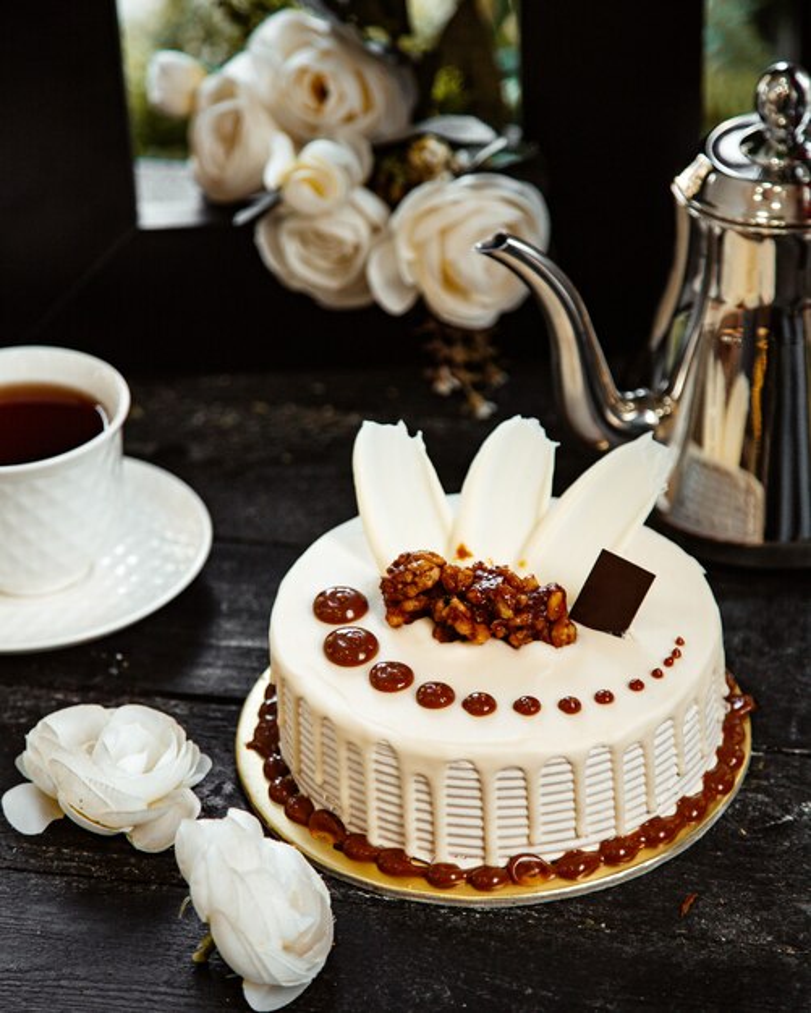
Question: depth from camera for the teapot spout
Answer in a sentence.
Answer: The camera is separated from the teapot spout by 120.2 cm.

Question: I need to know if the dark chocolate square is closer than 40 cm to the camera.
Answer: No.

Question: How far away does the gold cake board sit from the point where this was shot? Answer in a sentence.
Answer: The camera depth at the gold cake board is 102.4 cm.

